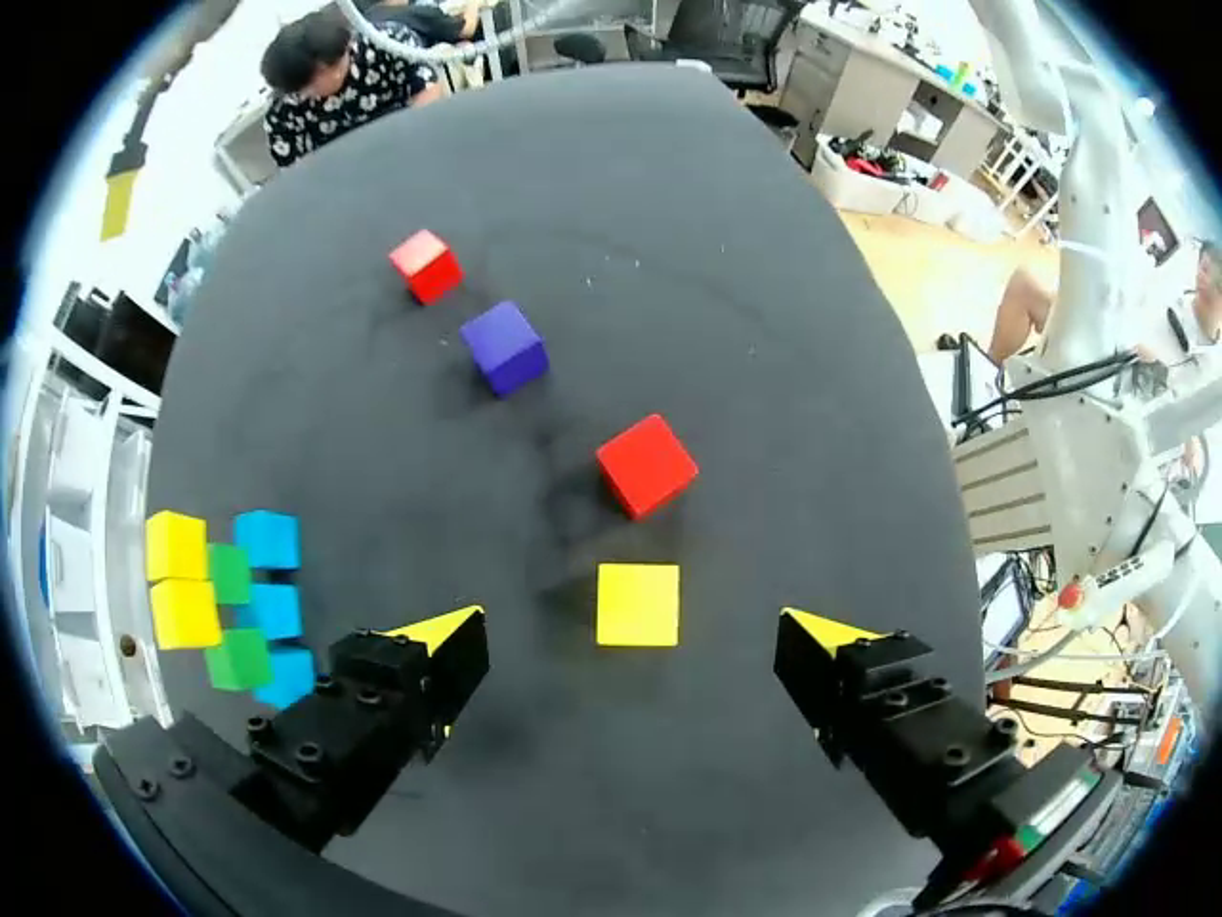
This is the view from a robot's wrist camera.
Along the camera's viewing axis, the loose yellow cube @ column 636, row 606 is 14.1 centimeters out.
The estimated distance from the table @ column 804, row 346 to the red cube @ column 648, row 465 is 12.5 centimeters.
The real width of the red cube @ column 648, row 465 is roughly 3.3 centimeters.
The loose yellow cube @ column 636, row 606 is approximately 3.1 centimeters in width.
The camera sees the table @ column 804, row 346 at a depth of 20.6 centimeters.
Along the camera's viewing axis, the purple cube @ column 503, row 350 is 16.6 centimeters out.
